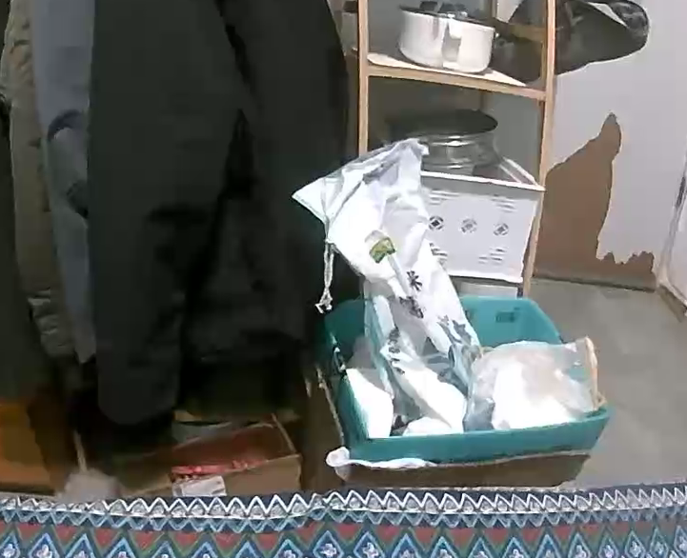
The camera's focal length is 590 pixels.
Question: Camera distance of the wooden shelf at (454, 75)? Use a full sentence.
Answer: The depth of the wooden shelf at (454, 75) is 82.6cm.

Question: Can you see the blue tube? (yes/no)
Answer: no

